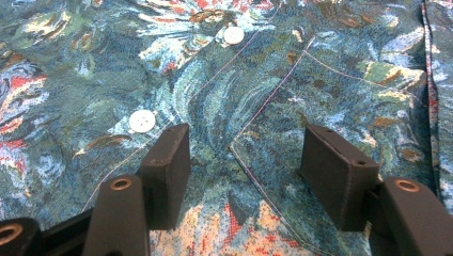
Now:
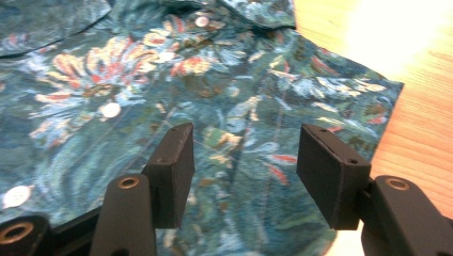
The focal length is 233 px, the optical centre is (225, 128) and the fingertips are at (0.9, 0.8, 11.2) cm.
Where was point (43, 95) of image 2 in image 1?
[146, 15]
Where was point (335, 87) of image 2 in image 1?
out of view
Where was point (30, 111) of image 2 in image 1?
[136, 28]
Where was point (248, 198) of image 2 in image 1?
out of view
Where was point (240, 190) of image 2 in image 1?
out of view
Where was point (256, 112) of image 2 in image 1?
[434, 43]
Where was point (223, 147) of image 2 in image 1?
[396, 83]
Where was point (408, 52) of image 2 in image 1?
out of view
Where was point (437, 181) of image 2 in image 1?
out of view
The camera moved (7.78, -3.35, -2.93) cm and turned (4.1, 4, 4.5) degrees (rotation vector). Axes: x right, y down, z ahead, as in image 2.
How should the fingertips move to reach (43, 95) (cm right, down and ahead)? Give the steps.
In image 1: (146, 15)
Lens distortion: small
Corrected for the turn = (146, 15) rotated by (-4.1, -4, -4.5) degrees = (122, 39)
Shift in x = 122 − 43 = 79 px
Pixels from centre = 122 − 225 = -103 px
Depth = (focal length × move right − pixels from centre × move ahead) ÷ shift = (233 × 7.78 − (-103) × (-2.93)) ÷ 79 = (1812.74 − 301.79) ÷ 79 = 1510.95 ÷ 79 = 19.1 cm
Right of the camera ≈ -15.1 cm
Down from the camera ≈ -2.8 cm
Offset = (right, down, depth) − fingertips = (-15.1, -2.8, 19.1) − (0.9, 0.8, 11.2) = (-16.0, -3.6, 7.9) cm
Between the fingers? no
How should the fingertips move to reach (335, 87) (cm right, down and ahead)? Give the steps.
In image 1: out of view, so can't triangulate
Depth ≈ 17.6 cm
Right of the camera = (x − centre x) × depth ÷ focal length = (335 − 225) × 17.6 ÷ 233 = 8.3 cm
Down from the camera = (y − centre y) × depth ÷ focal length = (87 − 128) × 17.6 ÷ 233 = -3.1 cm
Offset = (right, down, depth) − fingertips = (8.3, -3.1, 17.6) − (0.9, 0.8, 11.2) = (7.4, -3.9, 6.4) cm
Between the fingers? no
